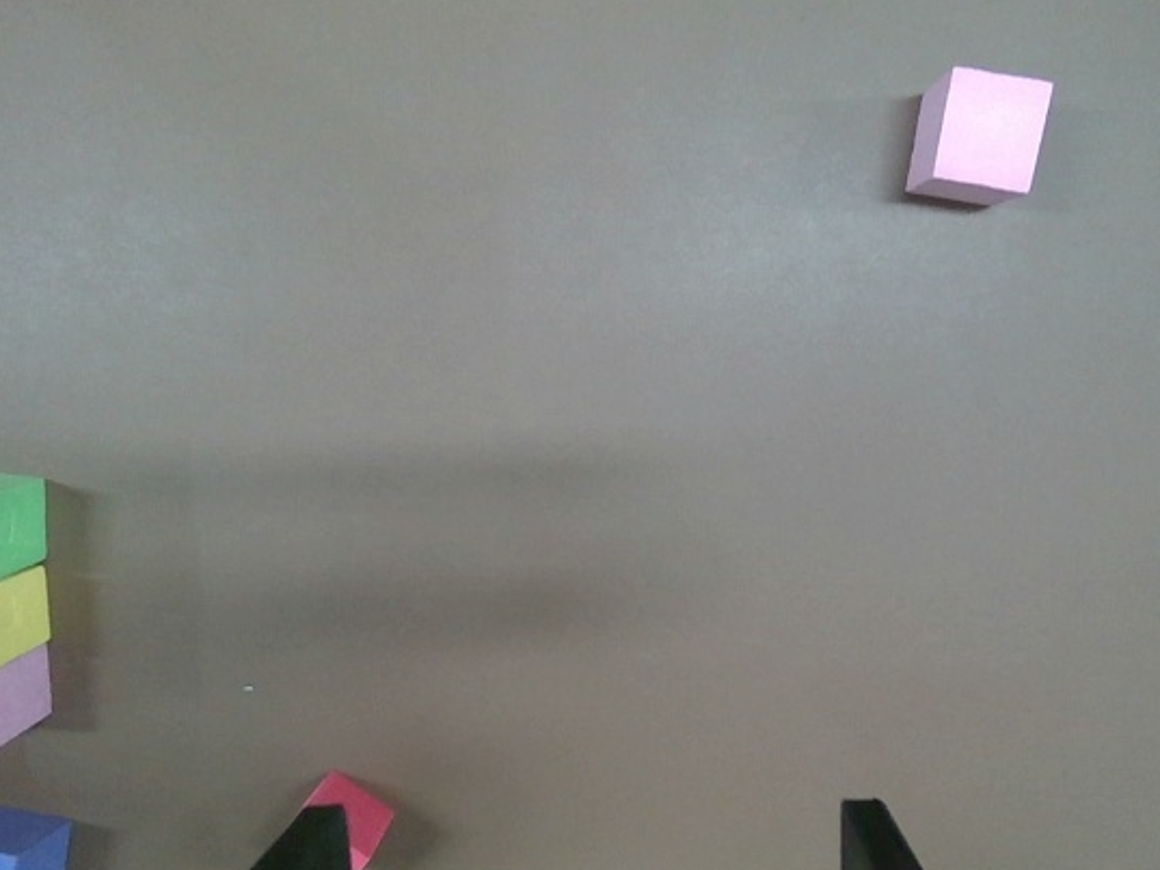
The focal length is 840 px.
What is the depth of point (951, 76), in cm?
48.0
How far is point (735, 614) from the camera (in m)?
0.607
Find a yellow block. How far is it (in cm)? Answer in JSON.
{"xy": [3, 618], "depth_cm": 57.1}
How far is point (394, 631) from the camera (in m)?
0.615
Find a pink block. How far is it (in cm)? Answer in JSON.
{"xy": [981, 121], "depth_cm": 48.2}
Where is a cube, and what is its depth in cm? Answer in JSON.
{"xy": [368, 812], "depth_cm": 62.5}
